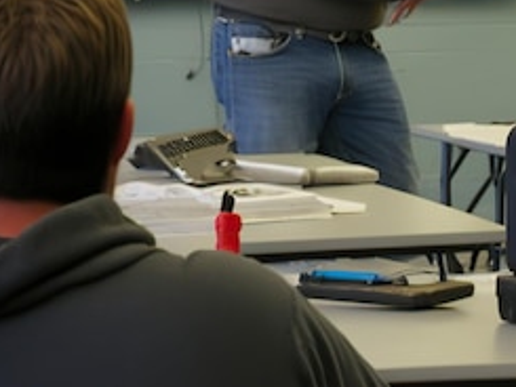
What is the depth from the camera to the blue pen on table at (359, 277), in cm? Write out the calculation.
Edge pixels: (302, 273), (406, 280)
Real size parallel to the image plane ≈ 14.3 cm
Size in pixels = sqrt((406 - 302)^2 + (280 - 273)^2) = 104 px
Focal length ≈ 1920 px
Distance from the camera = focal length * real size / size in pixels = 1920 * 14.3 / 104 = 264.0 cm
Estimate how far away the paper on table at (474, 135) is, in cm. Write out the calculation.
Edge pixels: (443, 128), (511, 130)
Real size parallel to the image plane ≈ 19.6 cm
Size in pixels = sqrt((511 - 443)^2 + (130 - 128)^2) = 68 px
Distance from the camera = focal length * real size / size in pixels = 1920 * 19.6 / 68 = 553.4 cm
